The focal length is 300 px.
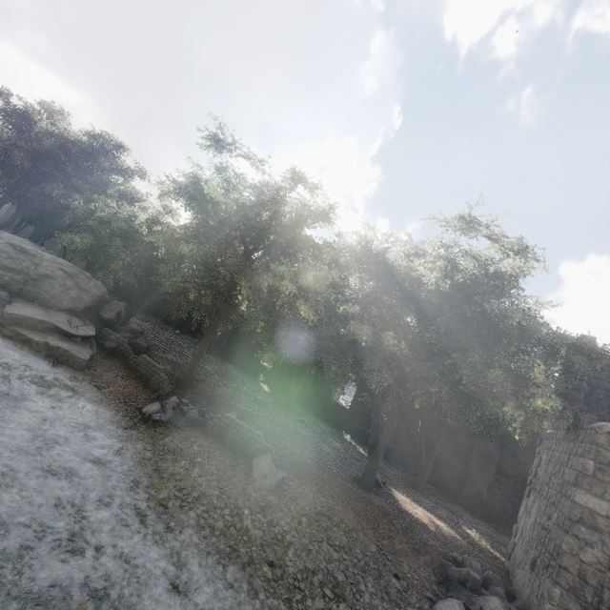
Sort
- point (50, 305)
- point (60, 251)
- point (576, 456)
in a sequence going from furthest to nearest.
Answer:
point (60, 251) → point (50, 305) → point (576, 456)

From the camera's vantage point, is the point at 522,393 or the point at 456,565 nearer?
the point at 522,393

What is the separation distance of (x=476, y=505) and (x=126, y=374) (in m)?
22.4

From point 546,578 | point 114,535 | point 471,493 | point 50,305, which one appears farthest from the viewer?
point 471,493

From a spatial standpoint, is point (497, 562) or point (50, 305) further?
point (50, 305)

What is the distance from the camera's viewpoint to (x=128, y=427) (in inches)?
416

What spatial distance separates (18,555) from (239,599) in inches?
172

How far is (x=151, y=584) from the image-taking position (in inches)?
242

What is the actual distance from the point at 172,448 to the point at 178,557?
13.0 feet

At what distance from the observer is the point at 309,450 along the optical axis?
1415 centimetres

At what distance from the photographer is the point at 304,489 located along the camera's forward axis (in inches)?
430

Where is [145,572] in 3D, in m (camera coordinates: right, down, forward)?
(-3.32, 5.55, 6.34)

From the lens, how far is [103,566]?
6.13m

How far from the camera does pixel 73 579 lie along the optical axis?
5684 millimetres

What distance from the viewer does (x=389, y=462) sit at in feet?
68.2

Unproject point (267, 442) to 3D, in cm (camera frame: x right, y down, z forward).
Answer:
(-158, 579, 1283)

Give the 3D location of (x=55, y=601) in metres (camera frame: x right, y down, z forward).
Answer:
(-4.33, 5.16, 5.30)

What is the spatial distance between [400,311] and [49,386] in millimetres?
13468

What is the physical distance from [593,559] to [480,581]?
3.17 meters

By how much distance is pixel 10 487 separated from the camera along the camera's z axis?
6957 mm

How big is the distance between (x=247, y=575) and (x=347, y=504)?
4.92 m

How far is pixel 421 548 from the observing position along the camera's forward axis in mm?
10398

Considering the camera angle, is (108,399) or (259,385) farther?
(259,385)
